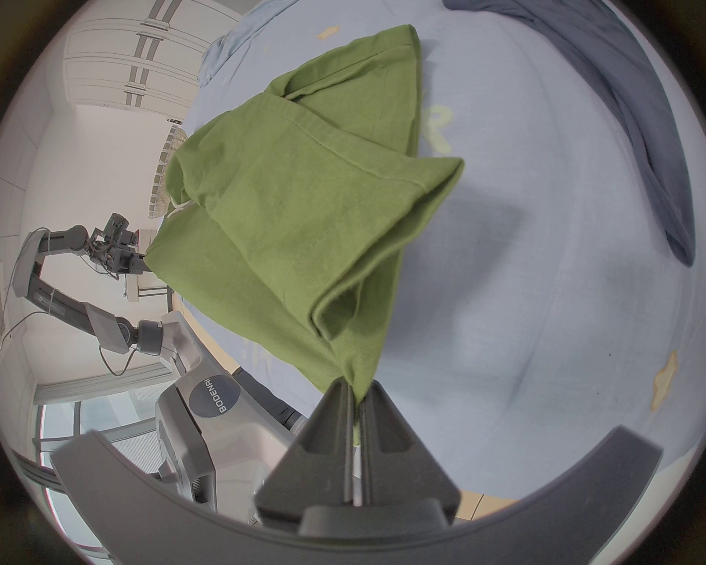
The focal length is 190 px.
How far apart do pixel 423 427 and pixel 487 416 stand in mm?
36

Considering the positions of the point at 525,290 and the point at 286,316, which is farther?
the point at 286,316

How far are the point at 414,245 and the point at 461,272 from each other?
26 millimetres

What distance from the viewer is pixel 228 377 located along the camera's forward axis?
0.241m

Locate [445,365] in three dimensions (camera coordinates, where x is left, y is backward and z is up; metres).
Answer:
(-0.046, -0.084, -0.041)

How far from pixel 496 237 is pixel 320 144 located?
0.115 metres

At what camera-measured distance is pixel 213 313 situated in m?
0.153

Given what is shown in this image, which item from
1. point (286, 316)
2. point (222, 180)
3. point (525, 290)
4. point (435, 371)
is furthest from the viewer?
point (222, 180)

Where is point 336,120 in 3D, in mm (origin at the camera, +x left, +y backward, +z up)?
(11, -103, 107)

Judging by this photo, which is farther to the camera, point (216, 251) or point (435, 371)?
point (216, 251)

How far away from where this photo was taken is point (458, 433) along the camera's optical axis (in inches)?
3.07

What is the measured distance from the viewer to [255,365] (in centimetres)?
16.9

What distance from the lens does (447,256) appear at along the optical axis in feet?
0.272

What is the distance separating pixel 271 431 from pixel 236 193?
0.840ft

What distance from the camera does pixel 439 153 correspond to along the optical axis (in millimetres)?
81

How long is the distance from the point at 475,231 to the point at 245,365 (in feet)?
0.749

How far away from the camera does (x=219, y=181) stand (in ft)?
0.578

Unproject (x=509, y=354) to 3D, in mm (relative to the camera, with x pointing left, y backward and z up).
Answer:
(-71, -68, -33)

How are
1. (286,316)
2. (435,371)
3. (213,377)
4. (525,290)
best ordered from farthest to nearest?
1. (213,377)
2. (286,316)
3. (435,371)
4. (525,290)

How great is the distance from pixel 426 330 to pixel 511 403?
58mm

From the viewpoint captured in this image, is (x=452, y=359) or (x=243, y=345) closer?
(x=452, y=359)

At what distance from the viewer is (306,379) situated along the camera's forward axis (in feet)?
0.434

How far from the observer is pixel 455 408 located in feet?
0.262
